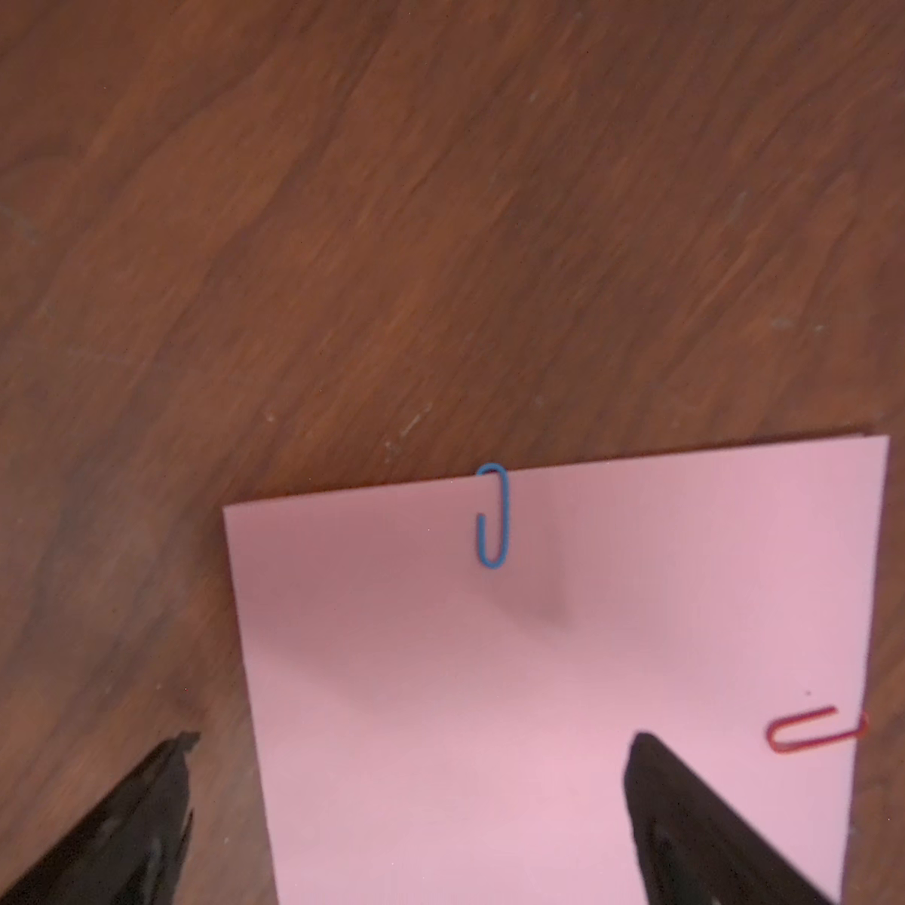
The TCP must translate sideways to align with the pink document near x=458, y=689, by 0.011 m to the right.
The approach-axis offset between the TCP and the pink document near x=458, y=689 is 0.020 m.
